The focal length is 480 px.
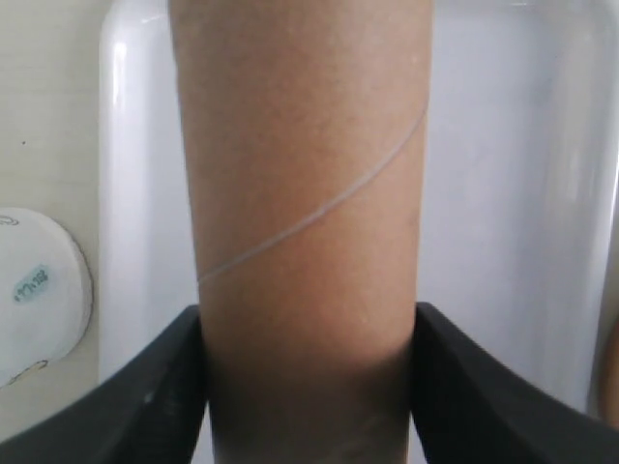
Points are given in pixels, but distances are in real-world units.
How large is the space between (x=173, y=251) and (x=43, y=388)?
0.107 meters

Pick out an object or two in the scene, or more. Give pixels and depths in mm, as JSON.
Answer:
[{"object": "tube", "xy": [305, 193], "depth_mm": 80}, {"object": "tray", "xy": [493, 193], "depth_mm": 170}]

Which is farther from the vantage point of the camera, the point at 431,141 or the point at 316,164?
the point at 431,141

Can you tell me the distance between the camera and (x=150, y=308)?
0.216 meters

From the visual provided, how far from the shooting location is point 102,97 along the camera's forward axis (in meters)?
0.209

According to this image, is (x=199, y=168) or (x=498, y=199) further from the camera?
(x=498, y=199)

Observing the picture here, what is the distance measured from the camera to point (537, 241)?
0.546 ft

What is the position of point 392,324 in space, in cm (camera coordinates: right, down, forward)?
(1.6, 2.1, 9.2)

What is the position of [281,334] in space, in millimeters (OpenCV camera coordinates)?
(-5, 22, 87)

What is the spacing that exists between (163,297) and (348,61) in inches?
6.57

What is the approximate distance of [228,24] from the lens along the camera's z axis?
0.245 ft

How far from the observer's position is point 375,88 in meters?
0.078

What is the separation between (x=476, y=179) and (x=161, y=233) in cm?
13.3

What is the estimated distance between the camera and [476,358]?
0.089m

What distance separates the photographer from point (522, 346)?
17.1 centimetres

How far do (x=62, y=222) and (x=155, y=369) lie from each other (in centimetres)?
17.2

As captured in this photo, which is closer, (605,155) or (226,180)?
(226,180)

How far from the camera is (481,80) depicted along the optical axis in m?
0.168
